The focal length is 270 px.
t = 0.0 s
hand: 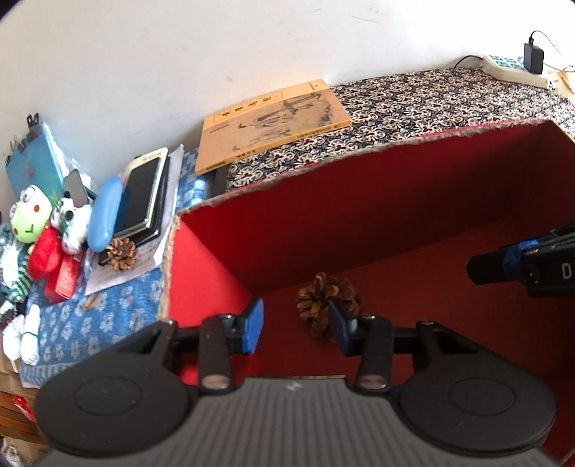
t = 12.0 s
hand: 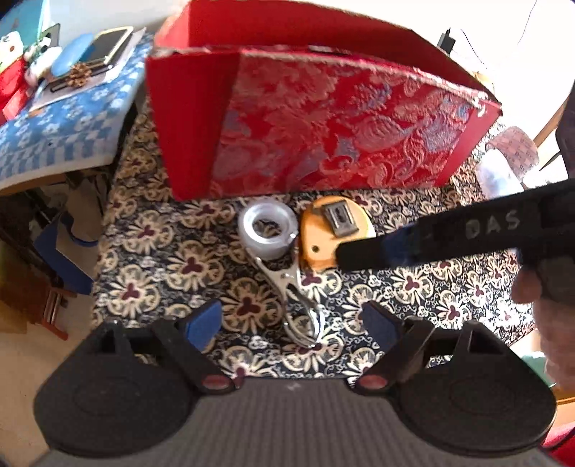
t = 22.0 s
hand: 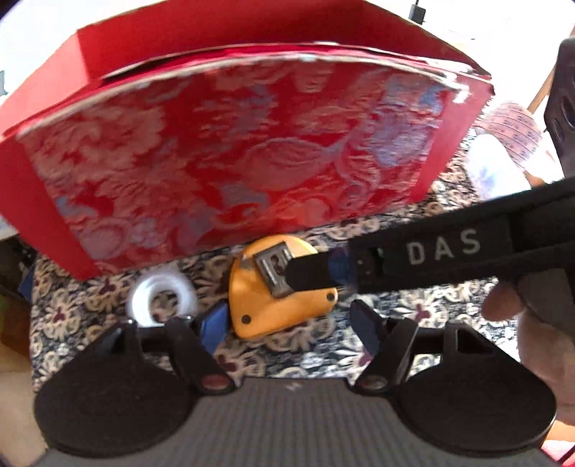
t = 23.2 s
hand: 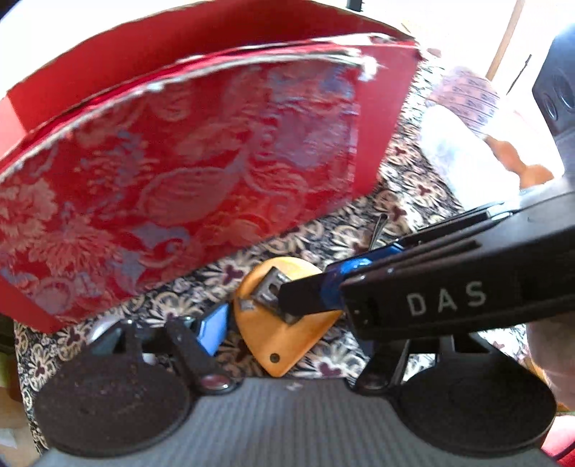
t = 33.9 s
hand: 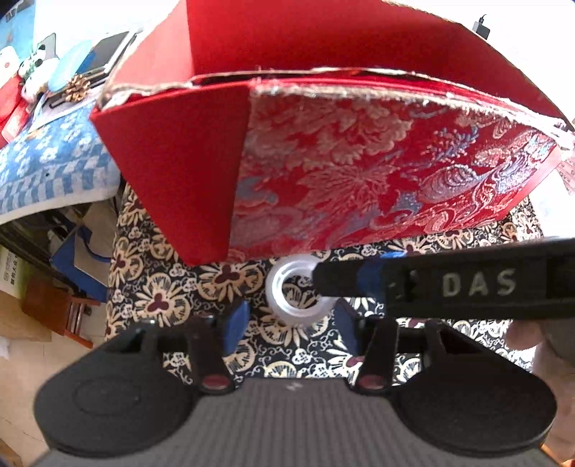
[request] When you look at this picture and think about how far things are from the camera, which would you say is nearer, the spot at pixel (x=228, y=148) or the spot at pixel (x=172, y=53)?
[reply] Measured from the camera, the closer of the spot at pixel (x=228, y=148) and the spot at pixel (x=172, y=53) is the spot at pixel (x=228, y=148).
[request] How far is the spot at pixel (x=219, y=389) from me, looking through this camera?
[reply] The spot at pixel (x=219, y=389) sits 5.7 cm from the camera.
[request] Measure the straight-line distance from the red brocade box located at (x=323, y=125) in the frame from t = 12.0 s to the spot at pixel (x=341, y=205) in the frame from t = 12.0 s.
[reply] The straight-line distance between the red brocade box located at (x=323, y=125) in the frame from t = 12.0 s and the spot at pixel (x=341, y=205) in the frame from t = 12.0 s is 6.5 cm.
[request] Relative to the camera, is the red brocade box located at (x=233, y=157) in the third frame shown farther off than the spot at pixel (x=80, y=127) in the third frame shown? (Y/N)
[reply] Y
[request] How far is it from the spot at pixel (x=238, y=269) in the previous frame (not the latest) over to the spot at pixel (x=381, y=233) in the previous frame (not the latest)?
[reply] The 3D distance between the spot at pixel (x=238, y=269) in the previous frame (not the latest) and the spot at pixel (x=381, y=233) in the previous frame (not the latest) comes to 10.1 cm.
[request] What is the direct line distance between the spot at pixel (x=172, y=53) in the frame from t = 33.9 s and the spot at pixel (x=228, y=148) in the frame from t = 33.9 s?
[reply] Measured point to point, the spot at pixel (x=172, y=53) in the frame from t = 33.9 s and the spot at pixel (x=228, y=148) in the frame from t = 33.9 s are 11.9 cm apart.
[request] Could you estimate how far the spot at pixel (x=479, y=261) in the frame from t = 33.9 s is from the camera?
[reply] The distance from the camera to the spot at pixel (x=479, y=261) in the frame from t = 33.9 s is 5.1 cm.
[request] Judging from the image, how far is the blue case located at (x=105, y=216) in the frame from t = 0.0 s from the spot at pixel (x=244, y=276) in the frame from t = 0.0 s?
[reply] The vector from the blue case located at (x=105, y=216) in the frame from t = 0.0 s to the spot at pixel (x=244, y=276) in the frame from t = 0.0 s has a length of 31.9 cm.
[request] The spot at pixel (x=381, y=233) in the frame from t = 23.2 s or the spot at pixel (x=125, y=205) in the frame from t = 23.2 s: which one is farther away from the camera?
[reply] Depth comparison of the spot at pixel (x=381, y=233) in the frame from t = 23.2 s and the spot at pixel (x=125, y=205) in the frame from t = 23.2 s: the farther is the spot at pixel (x=381, y=233) in the frame from t = 23.2 s.
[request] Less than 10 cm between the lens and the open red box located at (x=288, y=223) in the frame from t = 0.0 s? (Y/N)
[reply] N
